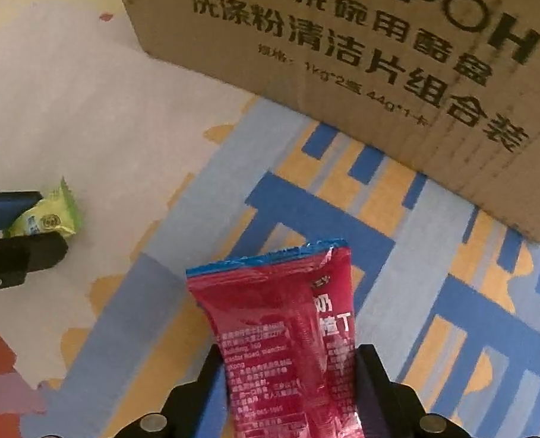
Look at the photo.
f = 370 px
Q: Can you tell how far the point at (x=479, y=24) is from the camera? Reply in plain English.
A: As far as I can tell, the point at (x=479, y=24) is 7.2 centimeters from the camera.
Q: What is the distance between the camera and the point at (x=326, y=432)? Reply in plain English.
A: The point at (x=326, y=432) lies at roughly 9.6 centimeters from the camera.
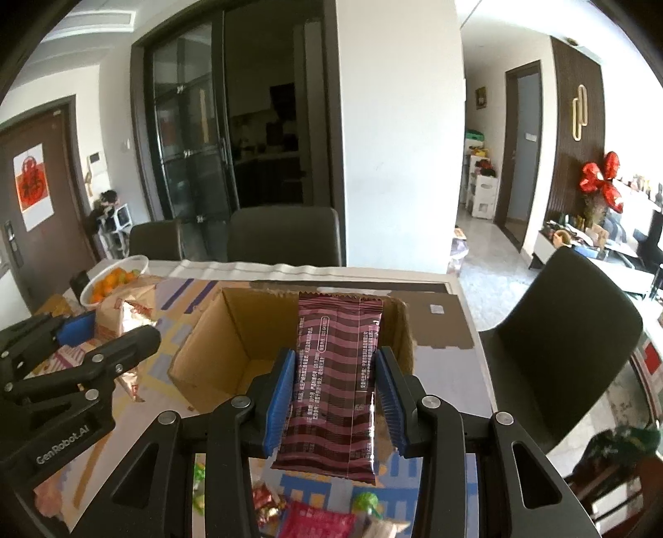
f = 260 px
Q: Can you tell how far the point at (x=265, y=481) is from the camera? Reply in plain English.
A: As far as I can tell, the point at (x=265, y=481) is 23.4 centimeters from the camera.
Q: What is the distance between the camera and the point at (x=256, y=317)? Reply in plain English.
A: The point at (x=256, y=317) lies at roughly 32.6 centimeters from the camera.
